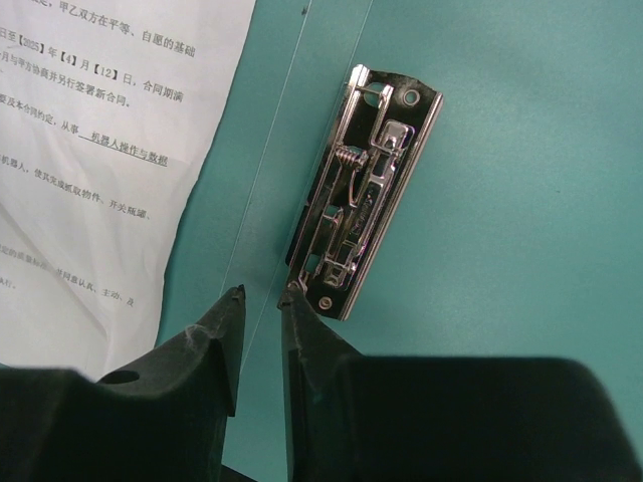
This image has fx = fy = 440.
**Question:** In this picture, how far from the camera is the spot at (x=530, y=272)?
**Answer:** 0.177 meters.

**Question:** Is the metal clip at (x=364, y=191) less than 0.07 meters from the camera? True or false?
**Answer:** False.

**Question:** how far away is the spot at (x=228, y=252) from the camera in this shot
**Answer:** 0.185 meters.

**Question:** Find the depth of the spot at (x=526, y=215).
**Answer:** 0.170 meters.

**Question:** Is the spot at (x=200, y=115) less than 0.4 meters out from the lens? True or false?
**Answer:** True.

